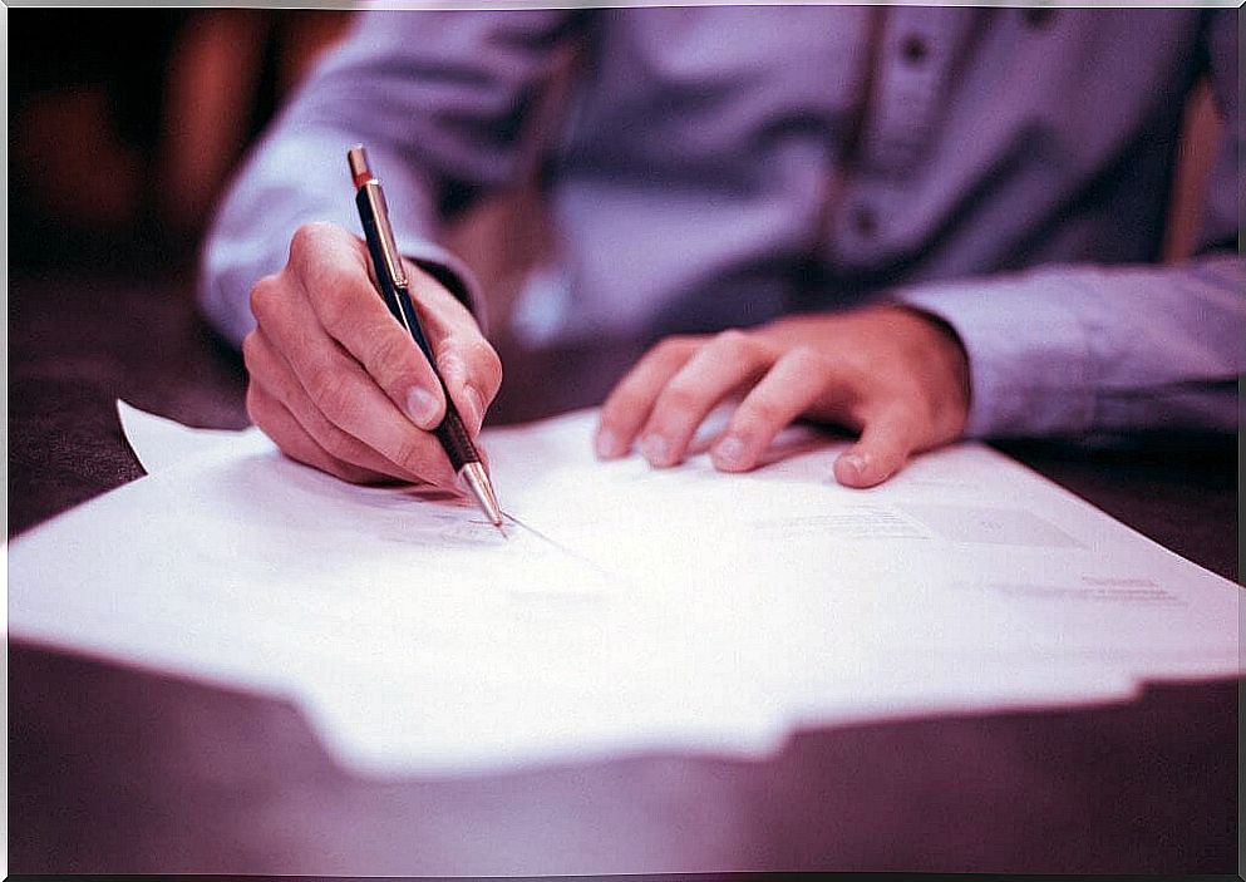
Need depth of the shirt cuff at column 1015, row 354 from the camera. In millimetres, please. 573mm
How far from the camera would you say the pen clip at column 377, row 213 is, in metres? 0.489m
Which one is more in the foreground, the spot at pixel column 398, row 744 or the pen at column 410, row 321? the spot at pixel column 398, row 744
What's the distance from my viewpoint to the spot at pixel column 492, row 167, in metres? 0.792m
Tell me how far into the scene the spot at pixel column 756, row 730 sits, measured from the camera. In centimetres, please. 37.1cm
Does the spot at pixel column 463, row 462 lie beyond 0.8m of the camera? no
